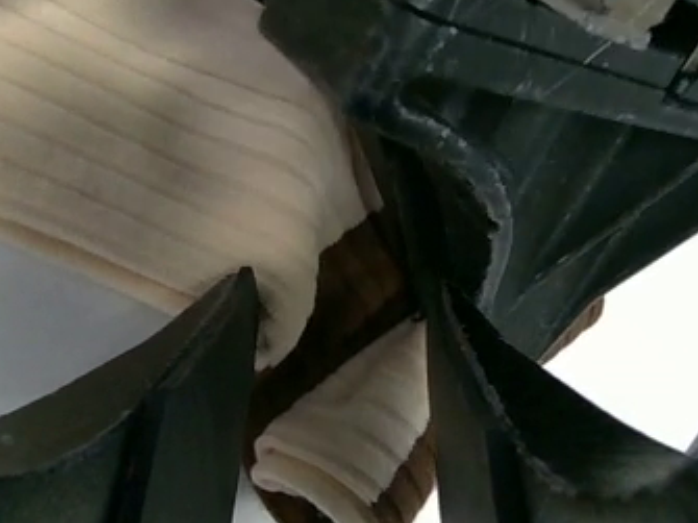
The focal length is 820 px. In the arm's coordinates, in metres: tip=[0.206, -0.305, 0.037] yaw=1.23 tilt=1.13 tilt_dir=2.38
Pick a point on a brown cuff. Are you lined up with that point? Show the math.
Brown cuff: at (359, 303)
Going straight down, the gripper lands at: (313, 294)
Offset right in the image: about 0.020 m
Offset up in the image: about -0.002 m
Image right, in the arm's axes = (cos(yaw), sin(yaw)) = (cos(1.23), sin(1.23)) = (0.334, 0.942)
Image up, in the arm's axes = (-sin(yaw), cos(yaw)) = (-0.942, 0.334)
Move = offset right * image right + offset up * image up = 0.020 * (0.334, 0.942) + (-0.002) * (-0.942, 0.334) = (0.009, 0.018) m
Goal = tip + move = (0.206, -0.305) + (0.009, 0.018) = (0.215, -0.287) m
Length of the move = sqrt(0.009^2 + 0.018^2) = 0.02012 m
Lined up (within 0.02 m)? 0.02012 >= 0.02, so no
